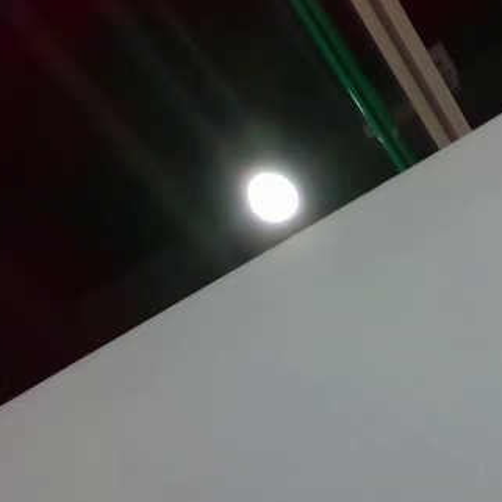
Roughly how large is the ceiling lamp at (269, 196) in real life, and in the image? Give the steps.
Physical span ≈ 22.0 cm
Edge pixels: (247, 185), (296, 209)
Apparent span = √((296 − 247)² + (209 − 185)²) = 55 px
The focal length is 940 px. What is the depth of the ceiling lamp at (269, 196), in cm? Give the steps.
Depth = focal length × physical span ÷ apparent span = 940 × 22.0 ÷ 55 = 376.0 cm
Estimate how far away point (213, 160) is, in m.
3.766
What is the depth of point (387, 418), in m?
0.836
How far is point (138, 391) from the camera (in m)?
1.169
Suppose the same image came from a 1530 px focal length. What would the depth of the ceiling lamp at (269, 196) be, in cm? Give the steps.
Depth = focal length × physical span ÷ apparent span = 1530 × 22.0 ÷ 55 = 612.0 cm
